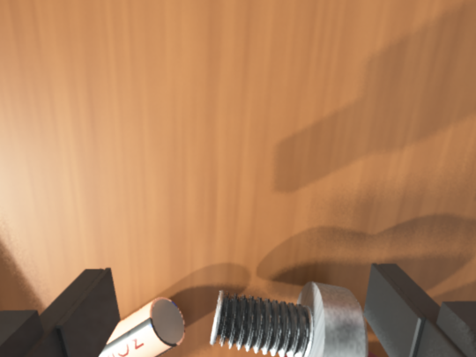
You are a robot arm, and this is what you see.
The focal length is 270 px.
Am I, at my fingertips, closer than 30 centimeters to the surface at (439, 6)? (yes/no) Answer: Yes.
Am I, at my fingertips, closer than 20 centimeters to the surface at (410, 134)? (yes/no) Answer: Yes.
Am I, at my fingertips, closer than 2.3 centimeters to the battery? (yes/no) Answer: No.
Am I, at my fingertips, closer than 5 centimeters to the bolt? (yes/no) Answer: Yes.
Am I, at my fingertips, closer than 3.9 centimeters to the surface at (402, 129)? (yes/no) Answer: No.
